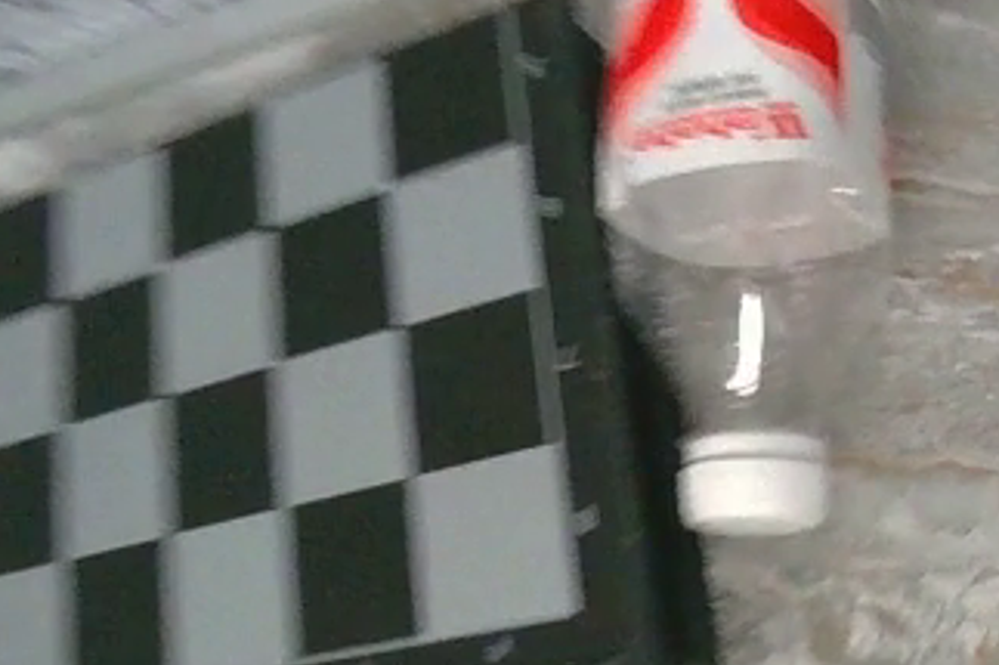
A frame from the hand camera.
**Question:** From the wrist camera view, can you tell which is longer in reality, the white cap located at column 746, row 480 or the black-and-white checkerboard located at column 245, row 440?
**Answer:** The black-and-white checkerboard

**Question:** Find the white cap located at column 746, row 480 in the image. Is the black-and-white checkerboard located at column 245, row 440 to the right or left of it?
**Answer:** Left

